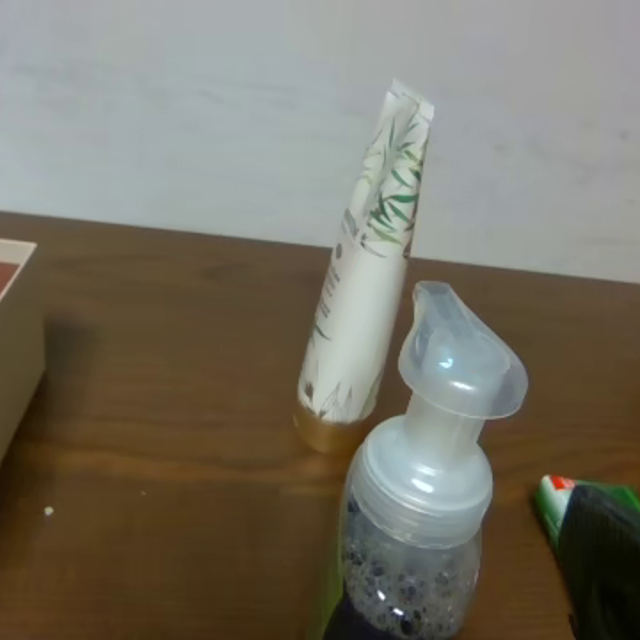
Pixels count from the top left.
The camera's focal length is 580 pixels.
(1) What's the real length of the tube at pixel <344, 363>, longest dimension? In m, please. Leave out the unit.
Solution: 0.208
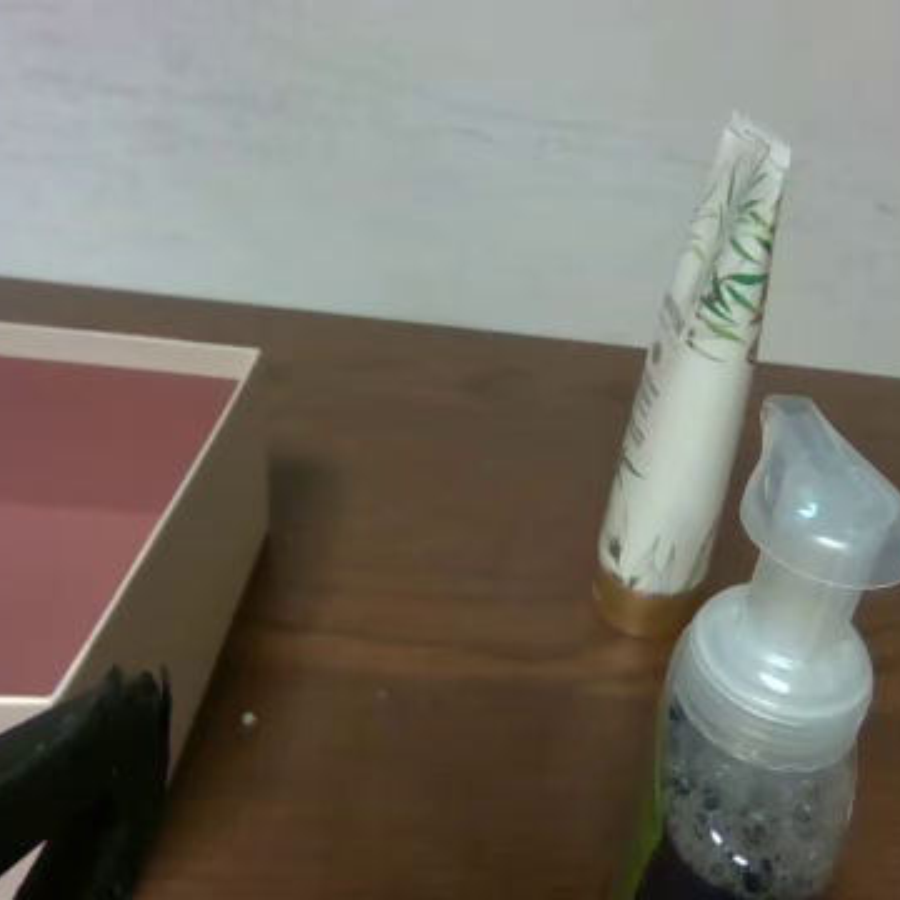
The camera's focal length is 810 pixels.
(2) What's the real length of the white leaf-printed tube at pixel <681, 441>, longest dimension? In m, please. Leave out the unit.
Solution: 0.207
